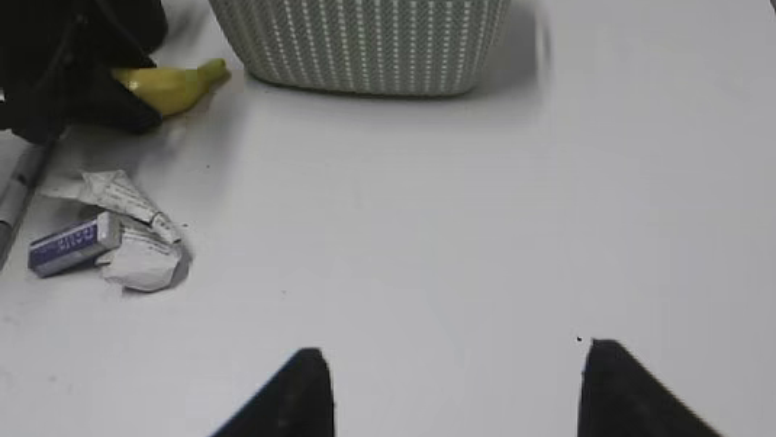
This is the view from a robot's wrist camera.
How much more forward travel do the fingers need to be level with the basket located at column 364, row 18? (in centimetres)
approx. 35.3 centimetres
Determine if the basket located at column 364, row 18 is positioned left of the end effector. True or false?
true
